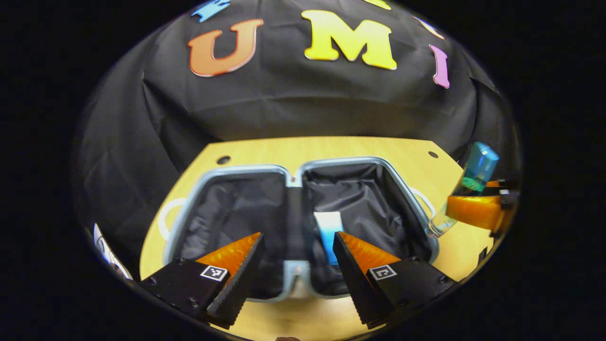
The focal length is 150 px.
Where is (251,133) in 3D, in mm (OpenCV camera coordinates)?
(-184, -165, 513)

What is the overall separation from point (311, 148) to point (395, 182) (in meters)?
0.296

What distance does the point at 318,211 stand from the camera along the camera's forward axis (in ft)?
0.935

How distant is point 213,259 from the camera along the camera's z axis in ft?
0.254

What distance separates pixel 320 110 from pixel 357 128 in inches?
6.54

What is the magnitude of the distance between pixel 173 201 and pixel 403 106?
83.6 centimetres

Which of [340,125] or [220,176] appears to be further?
[340,125]

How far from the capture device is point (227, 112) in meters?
0.447

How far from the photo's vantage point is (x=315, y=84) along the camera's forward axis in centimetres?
40.3

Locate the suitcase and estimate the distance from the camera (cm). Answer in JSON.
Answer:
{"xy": [246, 168], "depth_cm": 31.3}

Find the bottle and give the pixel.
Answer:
[476,170]

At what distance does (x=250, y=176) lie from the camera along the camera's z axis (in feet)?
1.037

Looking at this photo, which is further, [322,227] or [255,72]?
[255,72]

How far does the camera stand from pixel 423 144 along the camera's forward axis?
55.0 centimetres

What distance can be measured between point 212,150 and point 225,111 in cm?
17.8

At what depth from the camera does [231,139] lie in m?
0.526

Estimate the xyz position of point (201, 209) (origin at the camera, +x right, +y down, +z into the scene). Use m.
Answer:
(-0.202, 0.082, 0.250)

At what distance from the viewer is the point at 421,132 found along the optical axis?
519mm
